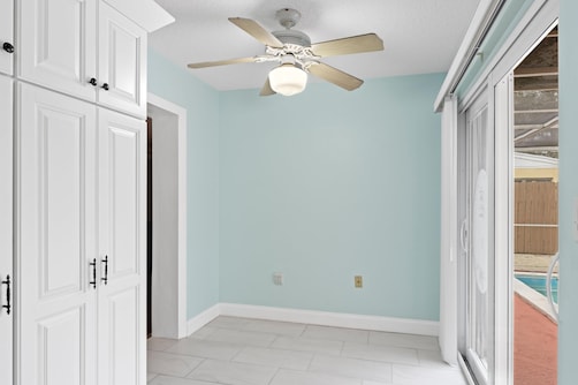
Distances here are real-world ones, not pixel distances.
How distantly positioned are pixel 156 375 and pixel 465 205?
2.81 m

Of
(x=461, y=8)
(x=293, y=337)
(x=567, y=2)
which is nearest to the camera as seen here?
(x=567, y=2)

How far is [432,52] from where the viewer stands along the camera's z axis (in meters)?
3.04

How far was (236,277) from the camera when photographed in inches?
163

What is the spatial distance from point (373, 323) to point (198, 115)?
9.26ft

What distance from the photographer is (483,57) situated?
221cm

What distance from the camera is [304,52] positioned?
236 centimetres

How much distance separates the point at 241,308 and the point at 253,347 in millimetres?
887

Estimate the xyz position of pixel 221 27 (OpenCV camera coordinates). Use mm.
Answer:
(-486, -1200, 2667)

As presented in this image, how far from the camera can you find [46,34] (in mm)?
1420

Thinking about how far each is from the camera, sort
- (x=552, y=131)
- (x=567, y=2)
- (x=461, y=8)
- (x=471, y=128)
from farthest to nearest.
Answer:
1. (x=471, y=128)
2. (x=461, y=8)
3. (x=552, y=131)
4. (x=567, y=2)

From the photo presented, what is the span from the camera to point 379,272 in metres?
3.67

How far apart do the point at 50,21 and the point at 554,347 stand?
11.2ft

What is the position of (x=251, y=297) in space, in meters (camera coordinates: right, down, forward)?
(-0.42, 1.20, 4.08)

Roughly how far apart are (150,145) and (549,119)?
3.26 metres

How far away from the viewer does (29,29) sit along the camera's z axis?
1.35m

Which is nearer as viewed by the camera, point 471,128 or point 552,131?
point 552,131

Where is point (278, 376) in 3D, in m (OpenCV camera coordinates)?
(-0.08, 1.40, 2.71)

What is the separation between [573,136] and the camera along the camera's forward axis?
41.4 inches

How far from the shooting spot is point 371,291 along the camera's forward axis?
12.1 feet

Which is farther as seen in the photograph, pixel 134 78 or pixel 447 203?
pixel 447 203

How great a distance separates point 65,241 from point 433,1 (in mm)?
2438

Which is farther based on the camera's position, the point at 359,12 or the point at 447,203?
the point at 447,203
